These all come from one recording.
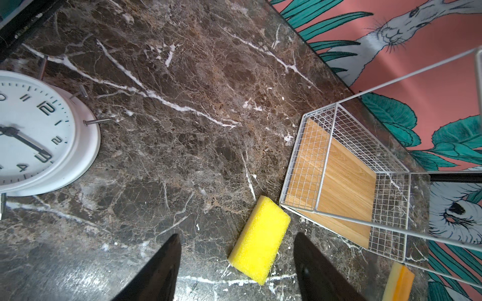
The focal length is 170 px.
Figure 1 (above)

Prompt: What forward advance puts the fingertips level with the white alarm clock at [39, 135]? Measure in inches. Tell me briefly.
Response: The white alarm clock at [39, 135] is 3.6 inches ahead.

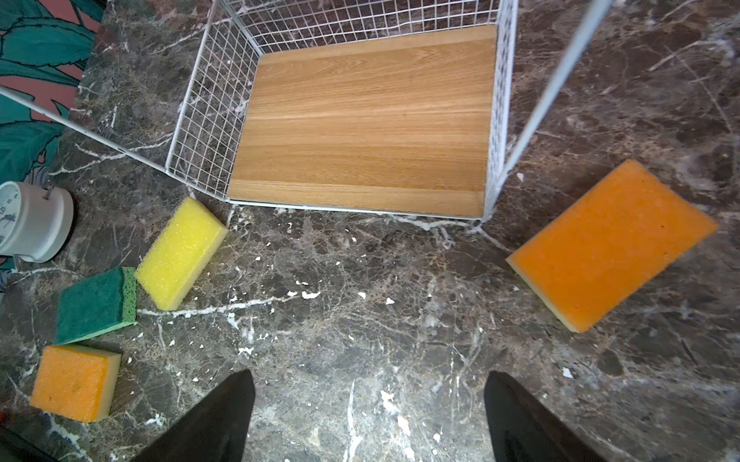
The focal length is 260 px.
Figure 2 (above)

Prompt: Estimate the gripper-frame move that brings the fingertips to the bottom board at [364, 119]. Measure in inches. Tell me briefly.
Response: Head 0.1 inches right, 2.7 inches up and 9.7 inches forward.

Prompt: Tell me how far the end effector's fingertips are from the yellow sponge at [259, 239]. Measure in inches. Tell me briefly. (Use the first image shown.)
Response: The fingertips are 8.6 inches from the yellow sponge at [259, 239].

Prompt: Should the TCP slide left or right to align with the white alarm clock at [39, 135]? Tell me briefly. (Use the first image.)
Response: Left, no doubt.

